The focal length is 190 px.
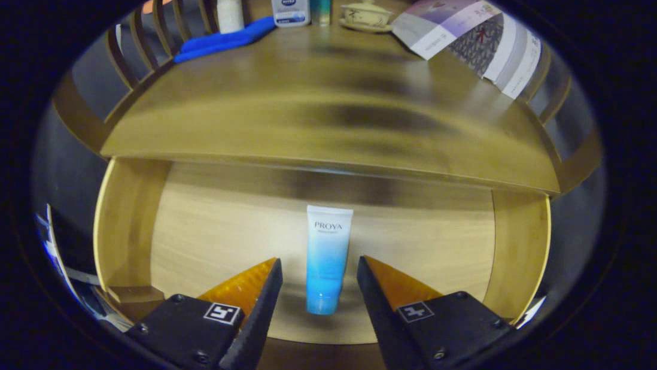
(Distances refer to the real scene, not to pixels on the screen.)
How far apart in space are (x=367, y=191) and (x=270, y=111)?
138 mm

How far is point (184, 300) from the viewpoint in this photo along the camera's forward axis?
56 mm

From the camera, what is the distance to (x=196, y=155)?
9.6 centimetres

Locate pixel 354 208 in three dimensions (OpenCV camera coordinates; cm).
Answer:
(2.7, 2.7, 19.8)

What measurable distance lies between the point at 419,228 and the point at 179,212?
287mm

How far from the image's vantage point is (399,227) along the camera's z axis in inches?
7.47

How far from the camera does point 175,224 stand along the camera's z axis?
180mm

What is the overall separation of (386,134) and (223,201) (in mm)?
187

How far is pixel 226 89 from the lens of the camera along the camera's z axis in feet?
0.403

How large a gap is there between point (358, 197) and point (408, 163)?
0.110 meters

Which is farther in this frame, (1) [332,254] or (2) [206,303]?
(1) [332,254]

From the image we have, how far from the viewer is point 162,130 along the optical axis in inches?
4.13

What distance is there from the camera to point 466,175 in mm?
95

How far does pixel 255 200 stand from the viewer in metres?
0.198

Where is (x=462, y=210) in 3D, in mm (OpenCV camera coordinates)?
(169, 36, 197)

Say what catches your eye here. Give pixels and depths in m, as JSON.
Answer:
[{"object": "blue-and-white plastic tube", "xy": [327, 258], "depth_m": 0.149}, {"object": "countertop", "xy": [328, 116], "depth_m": 0.108}]

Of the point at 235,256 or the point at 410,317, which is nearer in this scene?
the point at 410,317

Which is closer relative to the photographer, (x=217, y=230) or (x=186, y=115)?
(x=186, y=115)
